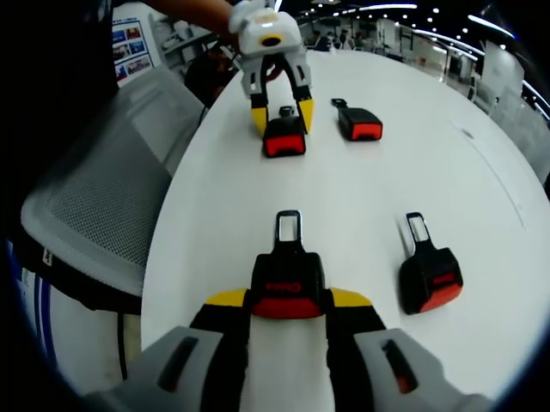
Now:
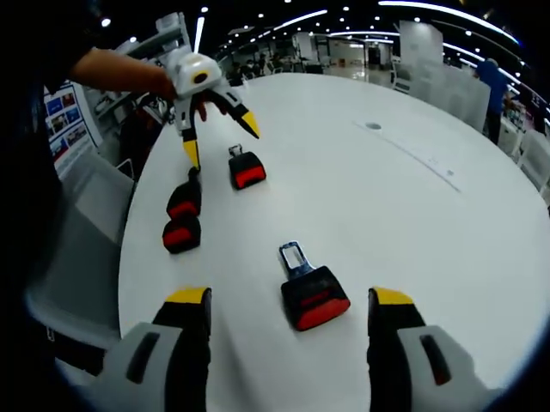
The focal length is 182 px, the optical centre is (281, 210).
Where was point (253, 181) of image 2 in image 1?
[367, 138]
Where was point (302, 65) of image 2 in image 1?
[384, 52]
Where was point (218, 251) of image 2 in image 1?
[325, 198]
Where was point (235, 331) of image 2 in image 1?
hidden
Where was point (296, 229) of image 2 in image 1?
[413, 202]
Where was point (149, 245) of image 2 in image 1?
[221, 172]
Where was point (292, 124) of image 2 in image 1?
[394, 100]
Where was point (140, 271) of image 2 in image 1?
[201, 200]
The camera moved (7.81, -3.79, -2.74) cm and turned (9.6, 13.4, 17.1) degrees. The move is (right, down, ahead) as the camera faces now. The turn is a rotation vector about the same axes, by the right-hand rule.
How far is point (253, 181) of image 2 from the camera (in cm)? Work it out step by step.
Same point in image 1: (367, 138)
Lens distortion: too large to triangulate
Estimated depth ≈ 27.4 cm
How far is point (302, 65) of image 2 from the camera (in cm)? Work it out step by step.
Same point in image 1: (384, 52)
Lens distortion: too large to triangulate
Estimated depth ≈ 436.0 cm
